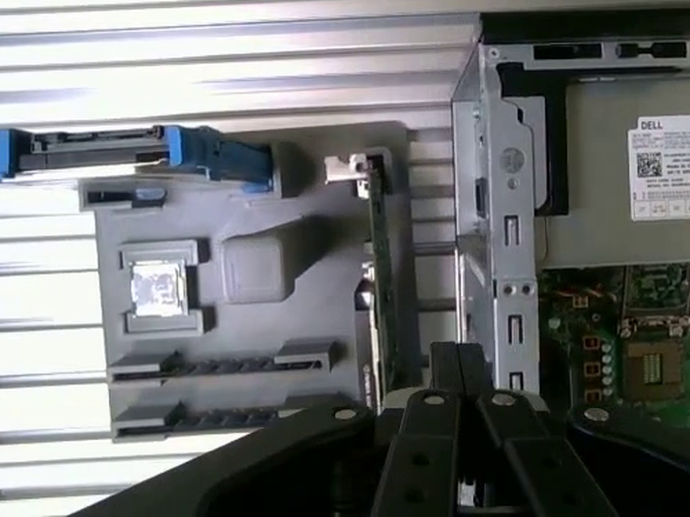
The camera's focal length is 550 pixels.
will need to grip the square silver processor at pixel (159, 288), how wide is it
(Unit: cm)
Around 3.5 centimeters.
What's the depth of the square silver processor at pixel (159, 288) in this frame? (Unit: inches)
Around 14.1 inches.
